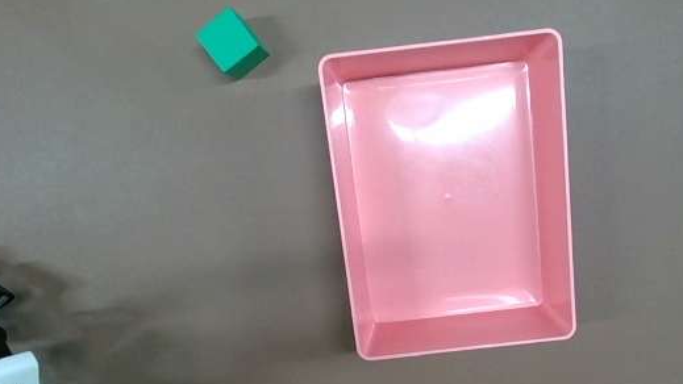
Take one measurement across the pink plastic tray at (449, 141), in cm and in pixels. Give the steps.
Actual size: about 32.5 cm
Edges: (438, 43), (474, 347)
Size in pixels = sqrt((474 - 438)^2 + (347 - 43)^2) = 306 px
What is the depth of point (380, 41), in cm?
58.3
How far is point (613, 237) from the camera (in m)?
0.631
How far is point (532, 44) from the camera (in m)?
0.527
